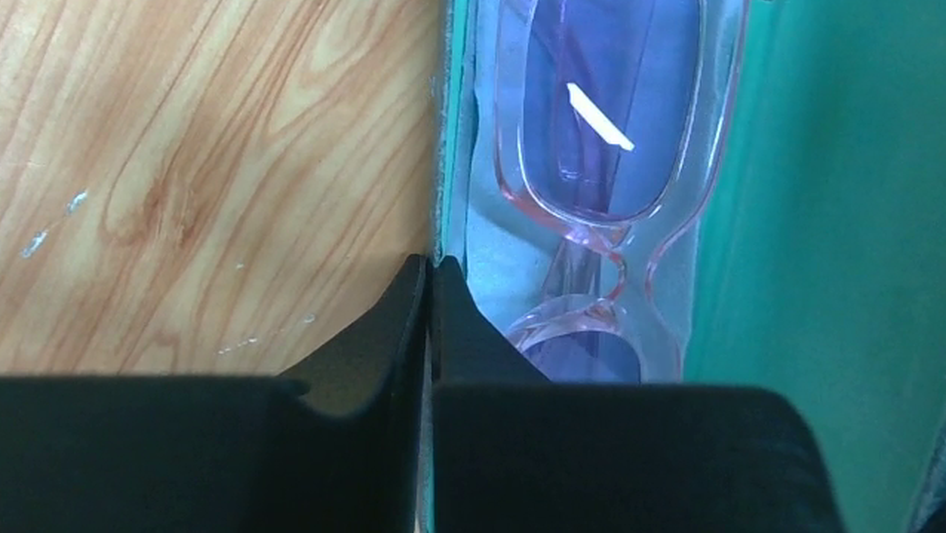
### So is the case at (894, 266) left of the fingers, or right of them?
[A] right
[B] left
A

